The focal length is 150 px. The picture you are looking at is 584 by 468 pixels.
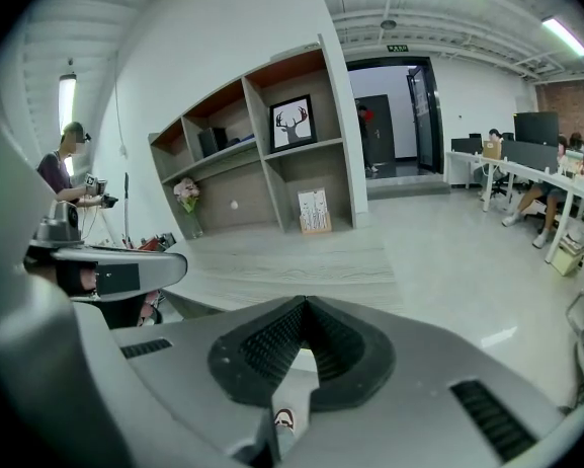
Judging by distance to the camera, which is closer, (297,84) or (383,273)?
(383,273)

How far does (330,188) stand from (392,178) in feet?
9.007

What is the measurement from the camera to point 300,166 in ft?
1.802

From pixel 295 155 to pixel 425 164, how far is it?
3.540 metres

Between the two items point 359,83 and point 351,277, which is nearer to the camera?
point 351,277

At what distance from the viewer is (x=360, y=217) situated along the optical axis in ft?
1.738

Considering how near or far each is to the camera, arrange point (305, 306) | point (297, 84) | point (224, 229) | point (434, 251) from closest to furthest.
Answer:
point (305, 306)
point (297, 84)
point (224, 229)
point (434, 251)

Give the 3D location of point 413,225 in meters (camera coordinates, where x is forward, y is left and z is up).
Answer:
(1.458, -1.397, 0.080)

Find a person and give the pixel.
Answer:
(60, 167)

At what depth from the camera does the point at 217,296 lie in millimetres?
349

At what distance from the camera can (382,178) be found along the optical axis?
8.445 feet

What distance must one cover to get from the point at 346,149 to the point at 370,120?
3966 millimetres

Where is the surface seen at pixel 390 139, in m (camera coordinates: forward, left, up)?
(2.924, -2.404, 2.327)

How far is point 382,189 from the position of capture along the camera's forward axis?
2504 millimetres

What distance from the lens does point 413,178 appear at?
227.1 centimetres

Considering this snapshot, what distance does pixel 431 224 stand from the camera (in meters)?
1.365

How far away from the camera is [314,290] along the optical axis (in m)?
0.302

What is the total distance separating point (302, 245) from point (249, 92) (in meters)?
0.507
